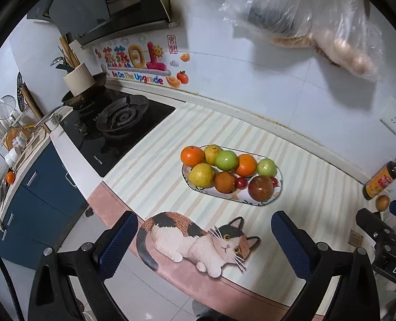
how far away is the printed calico cat located at <199, 241> from the camera in this shot
a) 0.357m b) 0.187m
Answer: a)
Which is the more distant of point <160, 105> and point <251, 150>?
a) point <251, 150> b) point <160, 105>
Answer: b)
is point <116, 64> further away than 1.5m from cam
a) Yes b) No
Answer: b)
i need the depth for point <230, 233>
a) 0.165m b) 0.362m c) 0.794m
Answer: b)
farther from camera: point <277, 122> than point <212, 255>?
a) Yes b) No
Answer: a)
At what distance from the camera does point <228, 132> appear?
a) 0.244m b) 0.558m c) 0.843m d) 0.369m
Answer: b)
